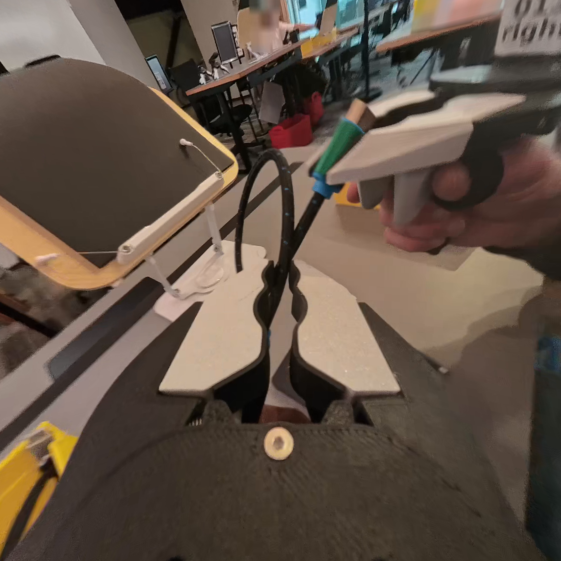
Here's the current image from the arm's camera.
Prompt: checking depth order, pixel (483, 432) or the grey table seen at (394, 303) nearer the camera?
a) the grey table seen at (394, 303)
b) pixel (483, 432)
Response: b

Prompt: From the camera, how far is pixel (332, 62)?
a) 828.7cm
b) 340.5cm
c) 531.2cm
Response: b

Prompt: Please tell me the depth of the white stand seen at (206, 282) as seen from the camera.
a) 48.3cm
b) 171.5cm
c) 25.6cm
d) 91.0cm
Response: a

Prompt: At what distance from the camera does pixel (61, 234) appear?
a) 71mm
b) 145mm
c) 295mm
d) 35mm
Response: c

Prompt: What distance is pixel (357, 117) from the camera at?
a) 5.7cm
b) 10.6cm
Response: b

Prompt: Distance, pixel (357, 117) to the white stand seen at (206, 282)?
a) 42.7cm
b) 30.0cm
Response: a

